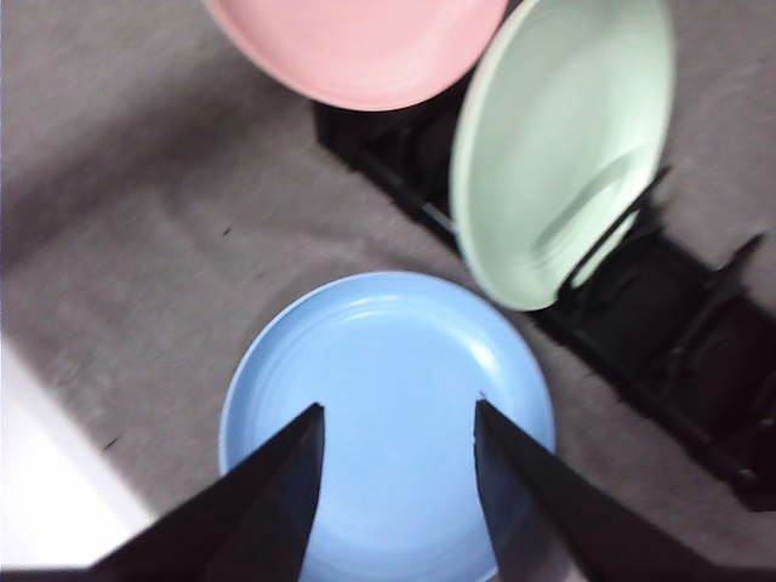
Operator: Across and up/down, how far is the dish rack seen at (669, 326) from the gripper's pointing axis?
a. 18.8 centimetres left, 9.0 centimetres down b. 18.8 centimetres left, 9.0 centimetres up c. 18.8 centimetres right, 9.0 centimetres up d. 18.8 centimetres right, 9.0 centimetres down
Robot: d. 18.8 centimetres right, 9.0 centimetres down
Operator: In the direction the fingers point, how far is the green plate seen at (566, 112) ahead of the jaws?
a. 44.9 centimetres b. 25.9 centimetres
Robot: b. 25.9 centimetres
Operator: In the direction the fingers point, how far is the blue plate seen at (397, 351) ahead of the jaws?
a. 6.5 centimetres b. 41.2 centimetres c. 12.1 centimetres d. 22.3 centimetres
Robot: d. 22.3 centimetres
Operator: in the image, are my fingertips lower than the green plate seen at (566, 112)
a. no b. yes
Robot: b. yes
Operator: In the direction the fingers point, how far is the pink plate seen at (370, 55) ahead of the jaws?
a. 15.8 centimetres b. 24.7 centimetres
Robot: b. 24.7 centimetres
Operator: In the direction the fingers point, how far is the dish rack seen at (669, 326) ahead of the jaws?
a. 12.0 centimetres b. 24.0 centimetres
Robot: b. 24.0 centimetres
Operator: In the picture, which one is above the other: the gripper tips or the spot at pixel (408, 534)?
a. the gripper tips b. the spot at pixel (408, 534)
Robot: a. the gripper tips
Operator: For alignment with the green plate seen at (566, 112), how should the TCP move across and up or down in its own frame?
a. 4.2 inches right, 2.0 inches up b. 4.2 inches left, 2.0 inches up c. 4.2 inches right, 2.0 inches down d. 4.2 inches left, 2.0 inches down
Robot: a. 4.2 inches right, 2.0 inches up
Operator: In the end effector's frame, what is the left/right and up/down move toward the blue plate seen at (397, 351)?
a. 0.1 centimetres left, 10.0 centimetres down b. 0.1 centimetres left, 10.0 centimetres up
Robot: a. 0.1 centimetres left, 10.0 centimetres down
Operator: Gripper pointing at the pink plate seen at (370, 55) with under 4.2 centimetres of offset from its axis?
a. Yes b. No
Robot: b. No
